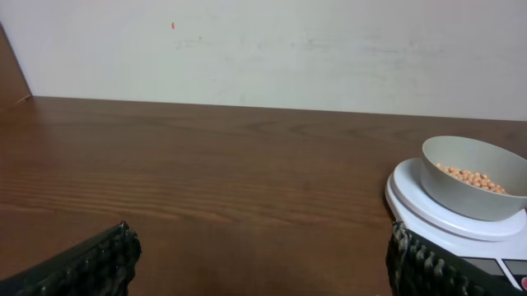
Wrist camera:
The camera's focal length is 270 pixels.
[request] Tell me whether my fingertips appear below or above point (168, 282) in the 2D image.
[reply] Above
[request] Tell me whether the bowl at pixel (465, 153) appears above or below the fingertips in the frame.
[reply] Above
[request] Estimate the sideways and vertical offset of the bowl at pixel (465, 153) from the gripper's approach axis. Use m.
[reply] Right: 0.265 m and down: 0.088 m
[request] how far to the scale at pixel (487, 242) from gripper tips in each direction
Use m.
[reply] Right: 0.227 m, down: 0.133 m and forward: 0.129 m
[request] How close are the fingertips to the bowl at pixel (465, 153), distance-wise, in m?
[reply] Roughly 0.370 m
